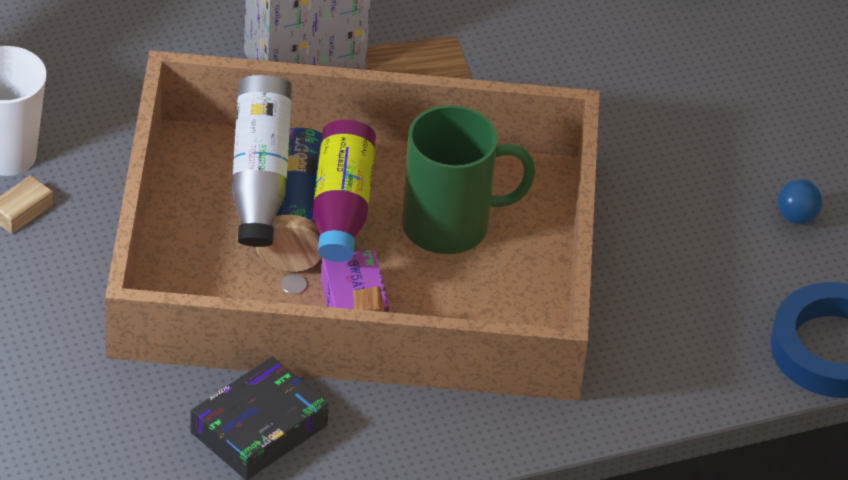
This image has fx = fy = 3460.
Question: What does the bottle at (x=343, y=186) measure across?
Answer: 0.05 m

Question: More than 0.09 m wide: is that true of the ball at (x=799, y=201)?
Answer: no

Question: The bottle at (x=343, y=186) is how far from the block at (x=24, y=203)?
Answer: 0.29 m

